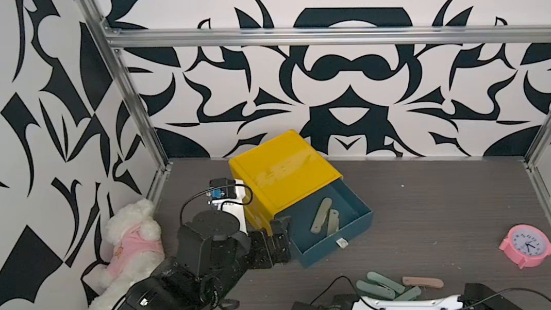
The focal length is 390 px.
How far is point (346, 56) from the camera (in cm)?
101.4
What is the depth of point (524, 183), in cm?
120.0
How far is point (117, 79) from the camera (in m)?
1.013
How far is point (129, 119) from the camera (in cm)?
110.0
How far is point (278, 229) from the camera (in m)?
0.589
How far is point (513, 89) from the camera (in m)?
1.085
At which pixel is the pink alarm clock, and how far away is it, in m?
(525, 245), 1.006 m
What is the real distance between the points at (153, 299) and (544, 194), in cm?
115.9
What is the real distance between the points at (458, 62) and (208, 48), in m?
0.640
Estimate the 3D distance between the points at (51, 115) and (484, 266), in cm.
102.9
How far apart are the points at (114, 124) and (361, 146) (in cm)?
69.9
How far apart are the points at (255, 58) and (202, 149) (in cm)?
37.1
